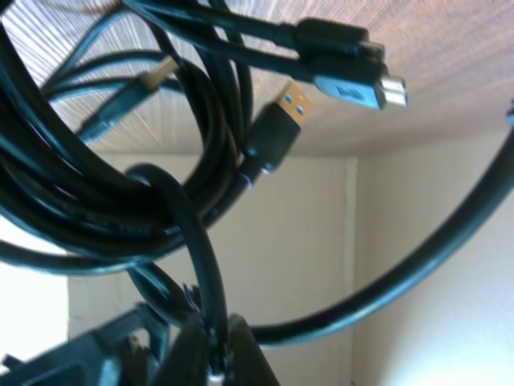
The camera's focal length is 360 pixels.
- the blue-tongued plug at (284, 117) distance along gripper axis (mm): 58
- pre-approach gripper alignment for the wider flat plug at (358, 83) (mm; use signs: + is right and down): [40, -58]
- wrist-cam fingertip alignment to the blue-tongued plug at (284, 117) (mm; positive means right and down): [24, -43]
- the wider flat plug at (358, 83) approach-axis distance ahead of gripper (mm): 36
